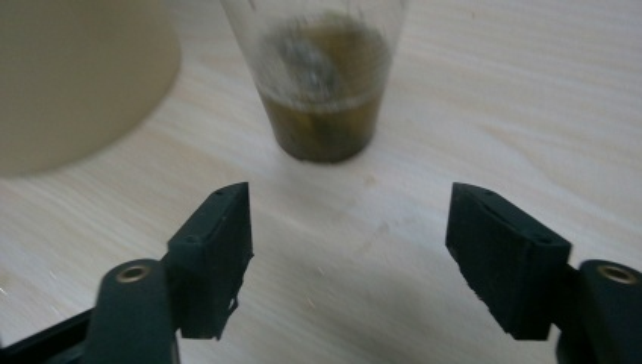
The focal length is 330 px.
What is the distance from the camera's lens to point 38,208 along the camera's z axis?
0.148 m

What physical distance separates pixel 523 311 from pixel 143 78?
0.183 m

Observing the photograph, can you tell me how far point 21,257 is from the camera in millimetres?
137

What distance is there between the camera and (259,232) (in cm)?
13.8

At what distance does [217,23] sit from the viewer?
20.9cm

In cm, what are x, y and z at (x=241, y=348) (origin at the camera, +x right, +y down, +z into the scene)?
(-2.8, 5.9, 11.6)

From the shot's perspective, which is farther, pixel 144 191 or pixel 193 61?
pixel 193 61

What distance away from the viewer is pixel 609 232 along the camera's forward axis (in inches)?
5.18

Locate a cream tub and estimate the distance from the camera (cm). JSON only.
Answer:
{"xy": [74, 75], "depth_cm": 13.9}

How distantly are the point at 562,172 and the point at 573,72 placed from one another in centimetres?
6.8

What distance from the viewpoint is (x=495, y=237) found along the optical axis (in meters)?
0.076

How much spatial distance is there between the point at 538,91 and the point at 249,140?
0.494 ft

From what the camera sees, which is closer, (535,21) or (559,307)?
(559,307)

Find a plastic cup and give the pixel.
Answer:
(324, 75)

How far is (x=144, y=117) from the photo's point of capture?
0.171 m

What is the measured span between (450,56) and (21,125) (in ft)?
0.691

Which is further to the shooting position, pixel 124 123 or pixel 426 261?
pixel 124 123

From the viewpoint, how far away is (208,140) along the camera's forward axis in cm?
16.3

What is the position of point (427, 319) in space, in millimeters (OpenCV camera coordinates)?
(39, 50, 119)
